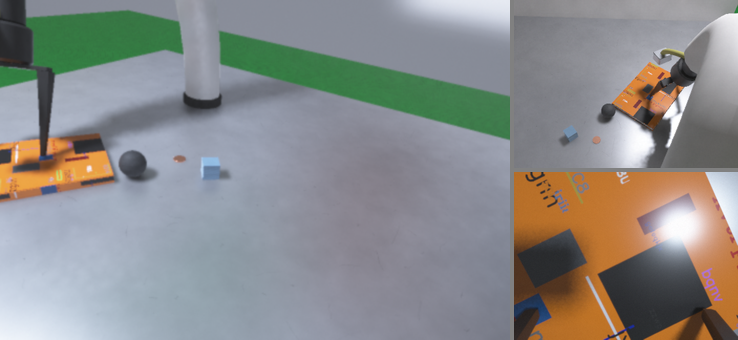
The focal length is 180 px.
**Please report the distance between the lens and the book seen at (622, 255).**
0.098 m

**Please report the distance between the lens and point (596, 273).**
0.098 m

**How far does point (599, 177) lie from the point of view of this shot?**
0.096 m

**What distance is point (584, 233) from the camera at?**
0.097 m

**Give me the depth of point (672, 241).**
0.099 m

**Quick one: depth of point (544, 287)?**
0.098 m

